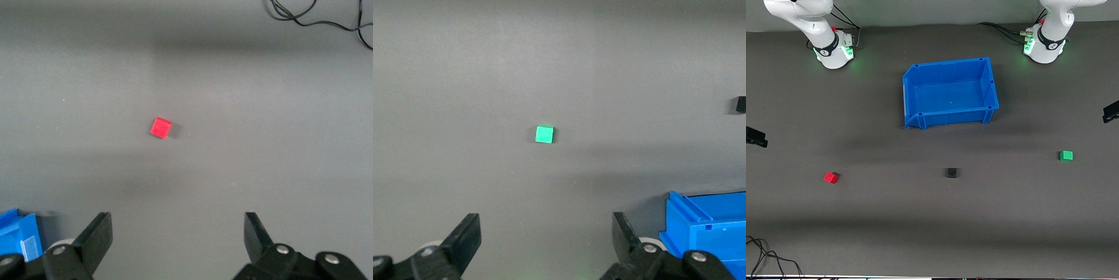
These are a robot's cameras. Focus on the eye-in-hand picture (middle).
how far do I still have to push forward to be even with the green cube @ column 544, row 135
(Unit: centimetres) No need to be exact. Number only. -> 36
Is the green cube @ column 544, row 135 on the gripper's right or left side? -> left
